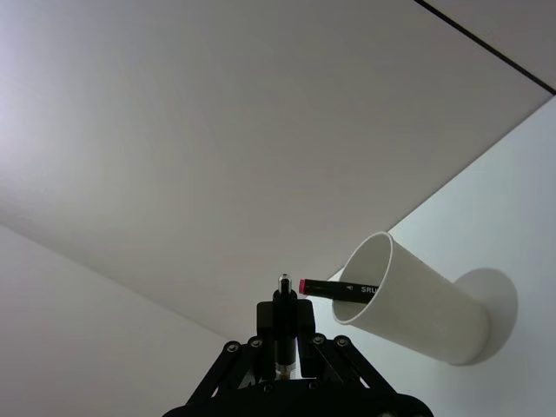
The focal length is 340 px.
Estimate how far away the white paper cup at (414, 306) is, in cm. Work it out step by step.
Physical span ≈ 6.9 cm
Endpoints: (400, 344), (429, 267)
Span in the image = √((429 − 400)² + (344 − 267)²) = 82 px
Distance = focal length × physical span ÷ span in the image = 340 × 6.9 ÷ 82 = 28.6 cm
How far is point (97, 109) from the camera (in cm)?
55.3
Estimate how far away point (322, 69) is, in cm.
41.3
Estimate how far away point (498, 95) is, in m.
0.378
